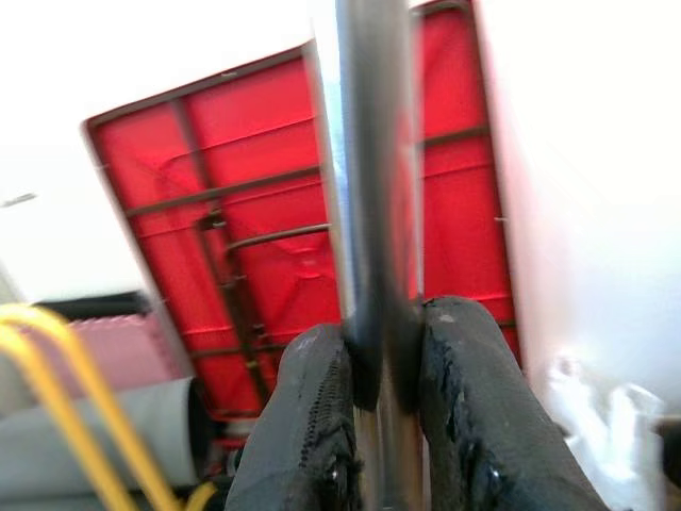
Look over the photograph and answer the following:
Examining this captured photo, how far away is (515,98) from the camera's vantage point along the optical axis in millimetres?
819

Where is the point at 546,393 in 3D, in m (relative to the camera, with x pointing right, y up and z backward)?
(0.468, -0.324, -0.980)

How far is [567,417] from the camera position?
89.7 cm

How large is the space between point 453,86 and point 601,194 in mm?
367

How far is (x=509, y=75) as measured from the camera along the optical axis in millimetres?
806

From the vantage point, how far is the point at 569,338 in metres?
0.975

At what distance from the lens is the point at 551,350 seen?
996 millimetres

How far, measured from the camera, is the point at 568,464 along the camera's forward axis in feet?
0.235

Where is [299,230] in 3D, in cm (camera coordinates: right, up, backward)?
(-8.4, 4.1, -90.2)

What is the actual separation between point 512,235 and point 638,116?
30.6 cm

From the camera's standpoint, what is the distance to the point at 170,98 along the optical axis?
90.4cm

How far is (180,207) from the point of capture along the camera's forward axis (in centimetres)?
100.3

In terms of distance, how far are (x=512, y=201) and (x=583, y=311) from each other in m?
0.300

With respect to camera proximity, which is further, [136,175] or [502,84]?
[136,175]

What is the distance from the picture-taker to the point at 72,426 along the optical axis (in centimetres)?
93.7

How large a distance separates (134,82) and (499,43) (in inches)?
29.37

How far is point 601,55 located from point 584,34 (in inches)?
1.93

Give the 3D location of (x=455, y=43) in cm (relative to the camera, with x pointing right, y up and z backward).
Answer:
(20.3, 36.1, -75.5)

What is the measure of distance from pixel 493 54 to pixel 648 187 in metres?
0.394
